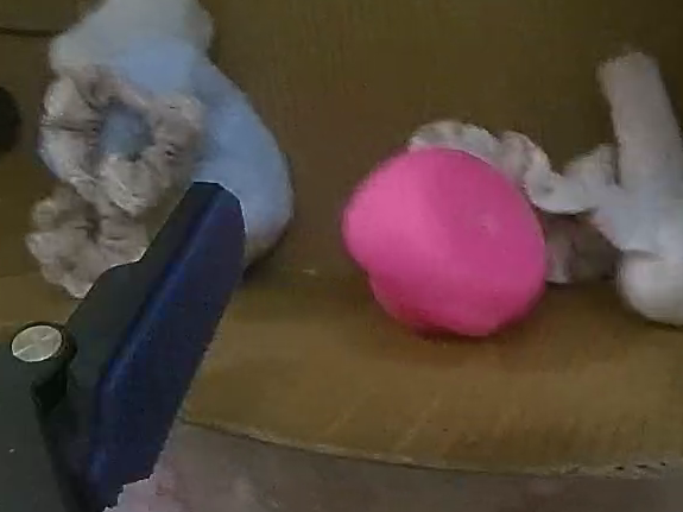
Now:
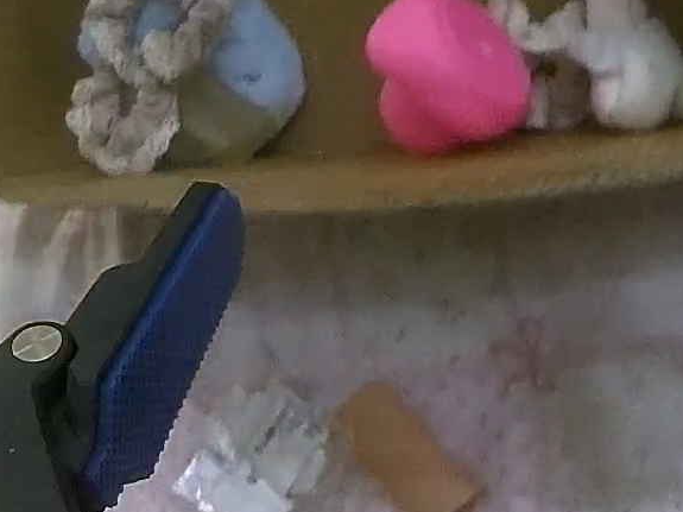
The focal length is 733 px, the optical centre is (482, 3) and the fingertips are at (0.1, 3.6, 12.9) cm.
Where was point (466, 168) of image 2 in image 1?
[466, 381]
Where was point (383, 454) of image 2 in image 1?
out of view
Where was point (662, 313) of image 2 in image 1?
out of view
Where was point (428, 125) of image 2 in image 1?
[424, 312]
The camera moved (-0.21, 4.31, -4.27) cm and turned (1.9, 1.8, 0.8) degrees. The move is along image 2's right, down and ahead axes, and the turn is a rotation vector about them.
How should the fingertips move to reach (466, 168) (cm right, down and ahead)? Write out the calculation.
Match in image 1: (466, 381)
Lens distortion: too large to triangulate
Estimated depth ~ 17.8 cm
Right of the camera = (x - centre x) * depth / focal length = (466 - 482) * 17.8 / 733 = -0.4 cm
Down from the camera = (y - centre y) * depth / focal length = (168 - 3) * 17.8 / 733 = 4.0 cm
Offset = (right, down, depth) - fingertips = (-0.4, 4.0, 17.8) - (0.1, 3.6, 12.9) = (-0.5, 0.4, 4.9) cm
Would closing now pinch that exact spot? no
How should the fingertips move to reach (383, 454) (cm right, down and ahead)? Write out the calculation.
Match in image 1: out of view, so can't triangulate
Estimated depth ~ 19.2 cm
Right of the camera ~ -3.0 cm
Down from the camera ~ 13.8 cm
Offset = (right, down, depth) - fingertips = (-3.0, 13.8, 19.2) - (0.1, 3.6, 12.9) = (-3.1, 10.2, 6.3) cm
Would closing now pinch that exact spot? no
